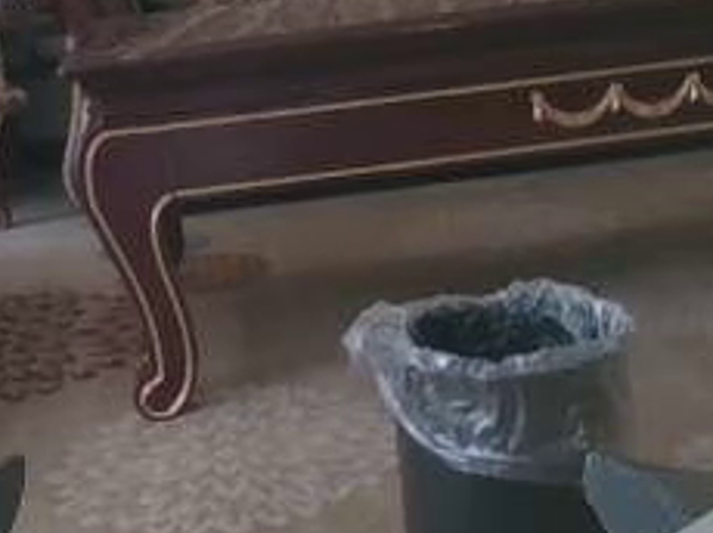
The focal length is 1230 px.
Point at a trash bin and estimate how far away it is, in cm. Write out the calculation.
Location: (500, 385)
Edge pixels: (397, 435), (627, 428)
Size in the image = √((627 − 397)² + (435 − 428)²) = 230 px
Physical size ≈ 19.8 cm
Depth = focal length × physical size / size in the image = 1230 × 19.8 / 230 = 105.9 cm
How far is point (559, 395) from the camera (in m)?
1.03
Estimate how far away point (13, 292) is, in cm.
239.5
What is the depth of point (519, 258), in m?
2.24
